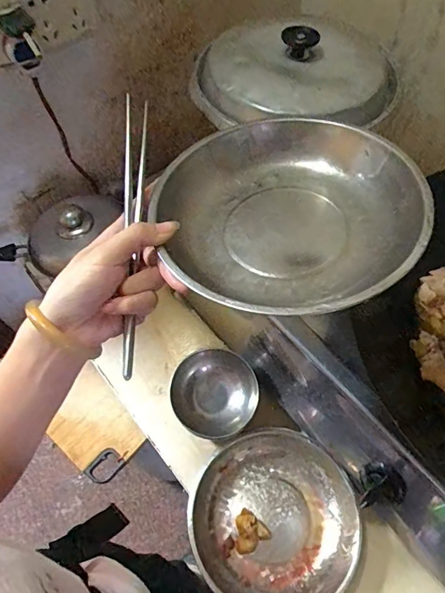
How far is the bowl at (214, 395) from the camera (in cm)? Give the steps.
Edges: (214, 348), (214, 441)
True size: about 12.4 cm
Size in pixels = 441 - 348 = 93 px
Focal length: about 430 px
Distance from the camera = focal length * true size / size in pixels = 430 * 12.4 / 93 = 57.3 cm
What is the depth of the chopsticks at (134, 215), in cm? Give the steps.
Edges: (130, 99), (122, 376)
True size: about 21.1 cm
Size in pixels = sqrt((130 - 122)^2 + (376 - 99)^2) = 277 px
Distance from the camera = focal length * true size / size in pixels = 430 * 21.1 / 277 = 32.8 cm
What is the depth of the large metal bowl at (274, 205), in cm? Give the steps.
Edges: (148, 217), (434, 217)
True size: about 22.1 cm
Size in pixels = 434 - 148 = 286 px
Distance from the camera = focal length * true size / size in pixels = 430 * 22.1 / 286 = 33.2 cm
